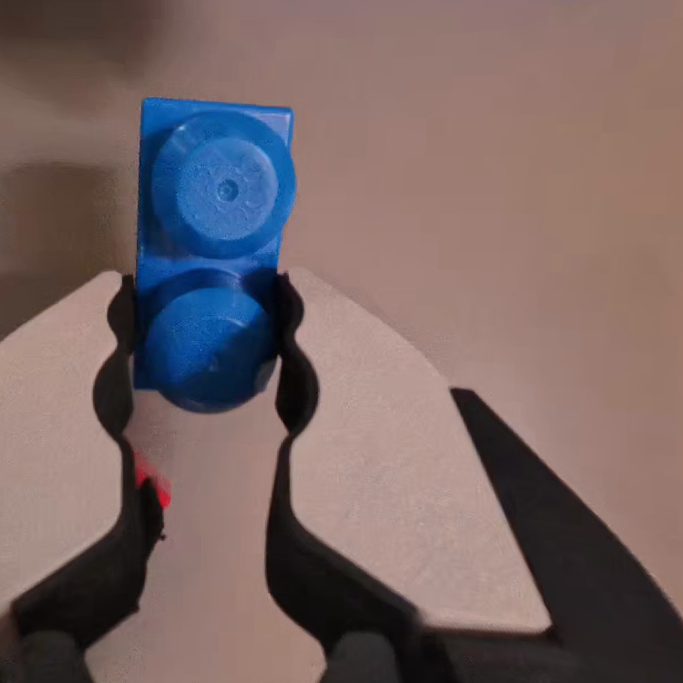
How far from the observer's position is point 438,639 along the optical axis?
67 mm

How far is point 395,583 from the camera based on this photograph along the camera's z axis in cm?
7.0

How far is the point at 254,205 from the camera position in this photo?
111 millimetres

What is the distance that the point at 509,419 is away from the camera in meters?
0.262

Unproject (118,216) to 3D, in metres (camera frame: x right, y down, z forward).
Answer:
(-0.088, -0.049, 0.223)

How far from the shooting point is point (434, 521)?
7.8 cm

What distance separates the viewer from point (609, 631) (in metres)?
0.071

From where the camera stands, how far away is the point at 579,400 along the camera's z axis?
27.1 centimetres

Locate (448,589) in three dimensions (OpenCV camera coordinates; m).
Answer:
(0.010, 0.026, 0.071)

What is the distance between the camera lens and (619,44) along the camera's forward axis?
0.954 ft

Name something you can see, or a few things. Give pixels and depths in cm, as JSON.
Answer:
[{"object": "blue block", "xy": [213, 214], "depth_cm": 10.9}]
